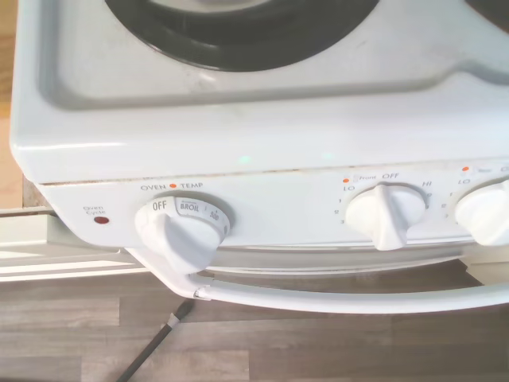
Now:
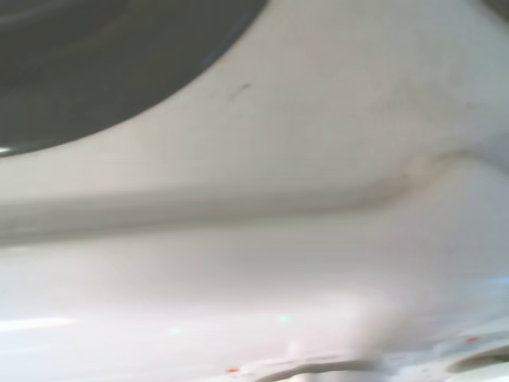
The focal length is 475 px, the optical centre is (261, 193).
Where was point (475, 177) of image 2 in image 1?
[466, 80]
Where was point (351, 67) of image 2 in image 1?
[414, 35]
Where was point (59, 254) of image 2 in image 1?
[290, 101]
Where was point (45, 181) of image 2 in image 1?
[278, 77]
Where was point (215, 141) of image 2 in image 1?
[351, 64]
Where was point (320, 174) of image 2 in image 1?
[397, 81]
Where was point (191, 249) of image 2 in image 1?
[343, 103]
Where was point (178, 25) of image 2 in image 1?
[339, 14]
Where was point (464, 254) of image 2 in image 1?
[459, 112]
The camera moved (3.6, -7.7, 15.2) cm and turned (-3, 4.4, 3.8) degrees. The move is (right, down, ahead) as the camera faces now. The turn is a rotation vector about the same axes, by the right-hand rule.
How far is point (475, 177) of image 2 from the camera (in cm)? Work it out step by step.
Match in image 1: (466, 80)
Lens distortion: small
With the camera's turn undone = (466, 80) rotated by (3, -4.4, -3.8) degrees = (418, 45)
Disparity in y = 45 − 177 = -132 px
Pixels from centre = 45 − 193 = -148 px
Depth = (focal length × move down − pixels from centre × move ahead) / disparity = (475 × (-7.7) − (-148) × 15.2) / (-132) = (-3657.5 − (-2249.6)) / (-132) = -1407.9 / (-132) = 10.7 cm
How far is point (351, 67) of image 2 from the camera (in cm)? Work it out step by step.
Match in image 1: (414, 35)
Lens distortion: small
With the camera's turn undone = (414, 35) rotated by (3, -4.4, -3.8) degrees = (366, 2)
Disparity in y = 2 − 67 = -65 px
Pixels from centre = 2 − 193 = -191 px
Depth = (focal length × move down − pixels from centre × move ahead) / disparity = (475 × (-7.7) − (-191) × 15.2) / (-65) = (-3657.5 − (-2903.2)) / (-65) = -754.3 / (-65) = 11.6 cm
